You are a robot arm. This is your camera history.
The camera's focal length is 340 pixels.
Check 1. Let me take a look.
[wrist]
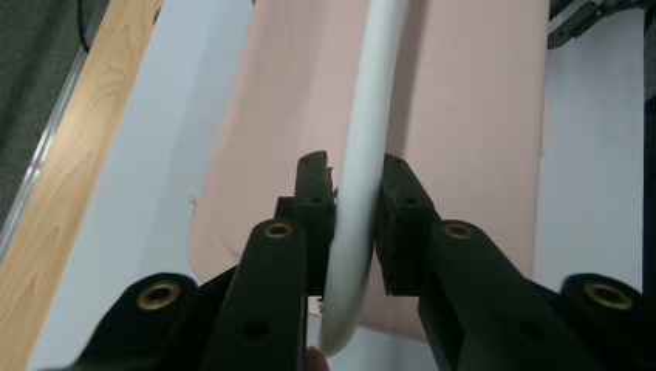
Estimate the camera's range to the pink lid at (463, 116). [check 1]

15.6cm.

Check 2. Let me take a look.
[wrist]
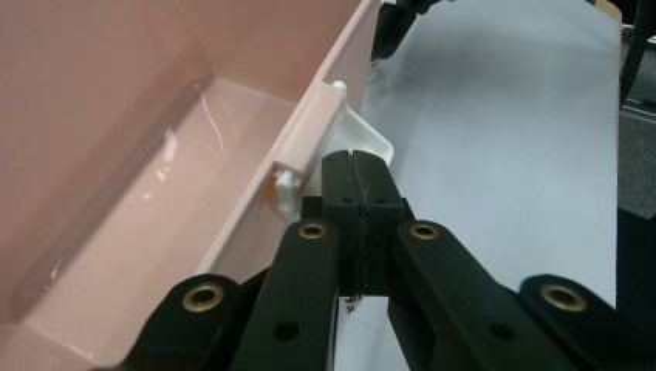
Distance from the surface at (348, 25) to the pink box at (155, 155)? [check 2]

The distance is about 19.0cm.

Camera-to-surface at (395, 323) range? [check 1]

Depth: 13.6cm.

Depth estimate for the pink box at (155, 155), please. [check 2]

I'd say 24.0cm.

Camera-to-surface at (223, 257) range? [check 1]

I'd say 16.1cm.

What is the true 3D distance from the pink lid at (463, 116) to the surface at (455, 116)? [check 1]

Straight line: 0.3cm.

